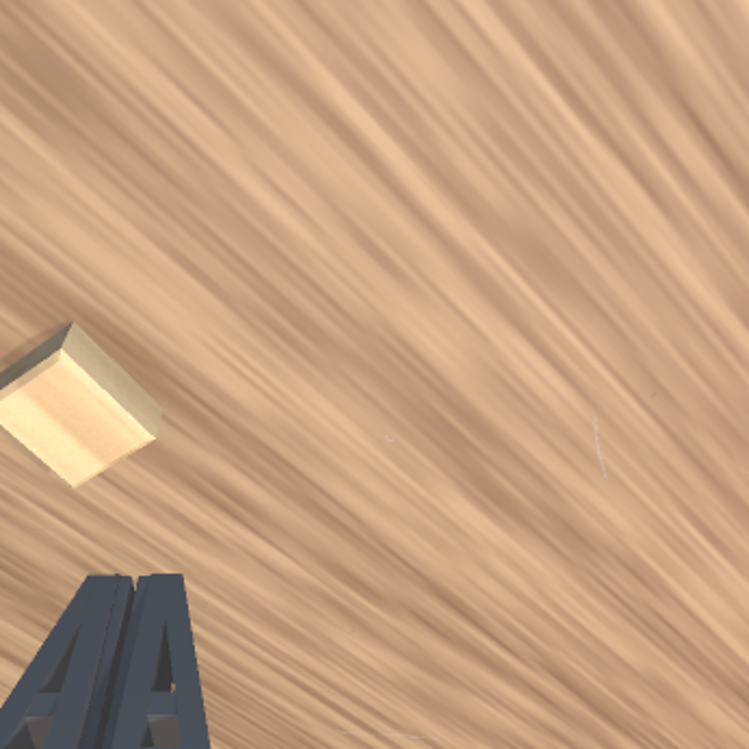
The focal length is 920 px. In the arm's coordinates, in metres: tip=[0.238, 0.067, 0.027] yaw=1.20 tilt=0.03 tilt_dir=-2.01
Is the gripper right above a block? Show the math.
Block: at (72, 405)
Spot straight below the gripper: (218, 267)
Offset right in the picture: about -0.027 m
Offset up in the picture: about -0.021 m
Picture right, in the arm's axes = (cos(yaw), sin(yaw)) = (cos(1.20), sin(1.20)) = (0.362, 0.932)
Picture up, in the arm's axes = (-sin(yaw), cos(yaw)) = (-0.932, 0.362)
Move = offset right * picture right + offset up * picture up = -0.027 * (0.362, 0.932) + (-0.021) * (-0.932, 0.362) = (0.010, -0.033) m
Target = tip + move = (0.238, 0.067) + (0.010, -0.033) = (0.248, 0.034) m
Distance to move = sqrt(0.010^2 + (-0.033)^2) = 0.034 m
Lined up (within 0.02 m)? 0.034 >= 0.02, so no
